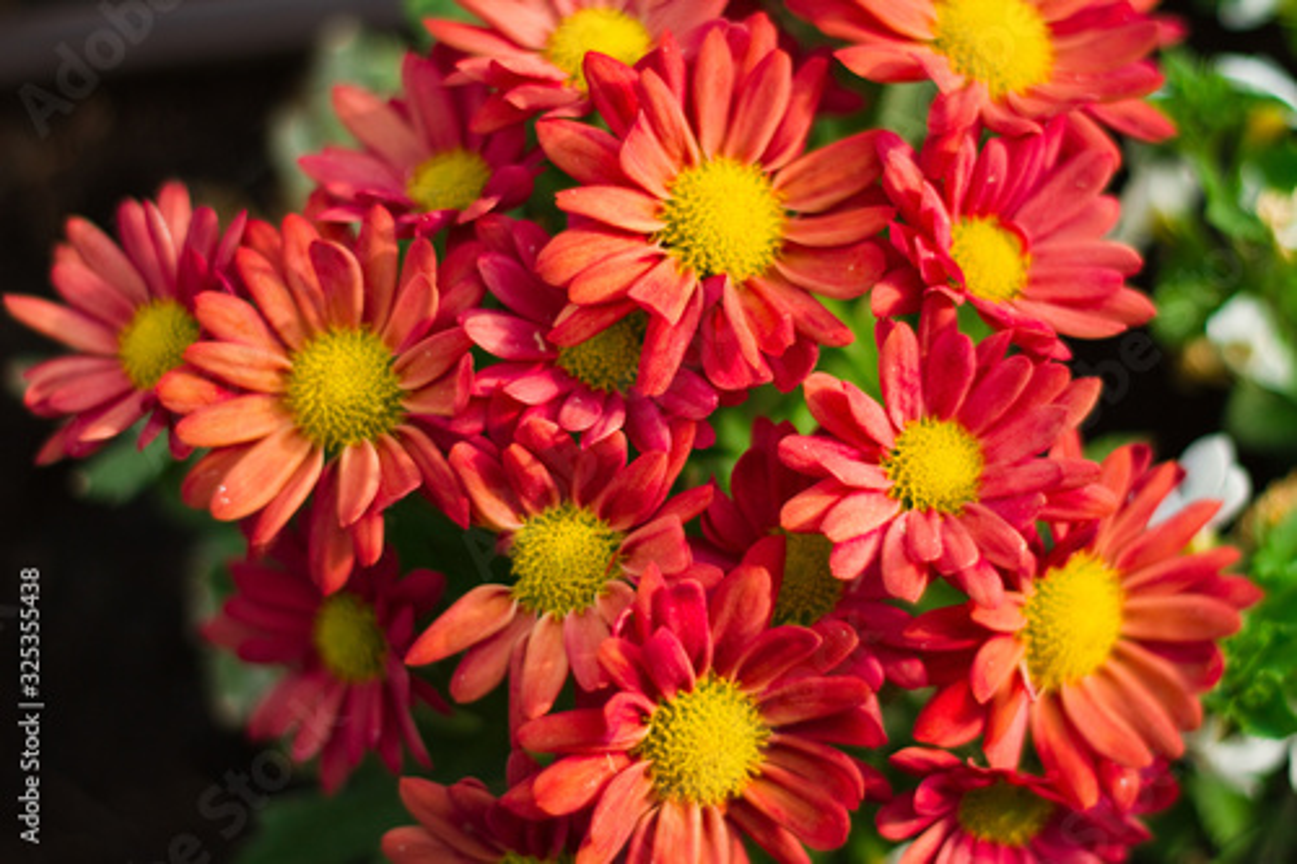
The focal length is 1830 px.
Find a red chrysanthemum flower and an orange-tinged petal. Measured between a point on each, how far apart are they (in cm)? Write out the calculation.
Red chrysanthemum flower: at (706, 735), depth ≈ 22.3 cm
Orange-tinged petal: at (234, 421), depth ≈ 23.2 cm
Gap across the image ≈ 7.1 cm
Depth gap = 23.2 - 22.3 = 0.9 cm
Total distance = sqrt(gap across the image^2 + depth gap^2) = sqrt(7.1^2 + 0.9^2) = 7.2 cm
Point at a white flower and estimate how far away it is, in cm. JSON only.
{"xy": [1210, 481], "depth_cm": 29.1}
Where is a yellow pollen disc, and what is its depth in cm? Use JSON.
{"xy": [1072, 621], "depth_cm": 23.6}
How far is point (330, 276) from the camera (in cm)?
23.6
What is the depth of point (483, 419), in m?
0.228
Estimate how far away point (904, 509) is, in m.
0.230
